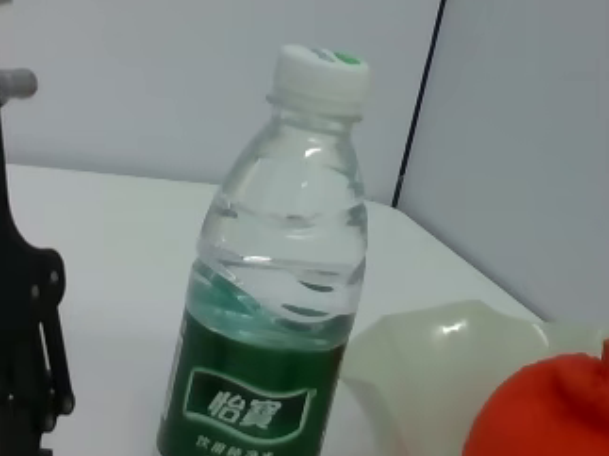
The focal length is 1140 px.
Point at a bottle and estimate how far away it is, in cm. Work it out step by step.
Pixel: (264, 357)
Edges: (189, 283), (353, 324)
Size in pixels = sqrt((353 - 189)^2 + (324 - 283)^2) = 169 px
Real size ≈ 5.8 cm
Distance from the camera = focal length * real size / size in pixels = 1140 * 5.8 / 169 = 39.1 cm
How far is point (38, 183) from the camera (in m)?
0.76
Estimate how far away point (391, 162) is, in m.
0.92
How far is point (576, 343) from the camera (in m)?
0.55
